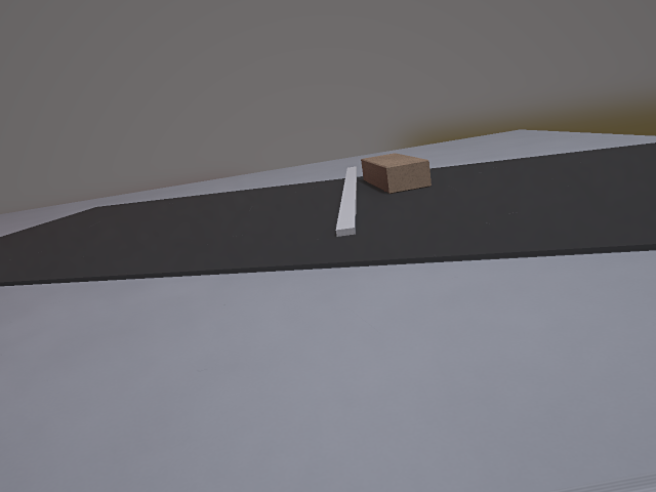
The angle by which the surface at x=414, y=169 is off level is 90°.
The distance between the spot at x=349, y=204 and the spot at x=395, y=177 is 51 mm.
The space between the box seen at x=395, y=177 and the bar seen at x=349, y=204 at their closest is 6 mm.
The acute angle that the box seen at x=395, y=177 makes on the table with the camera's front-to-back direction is 6°.
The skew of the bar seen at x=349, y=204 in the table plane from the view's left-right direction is 86°.
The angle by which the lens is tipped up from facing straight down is 74°.
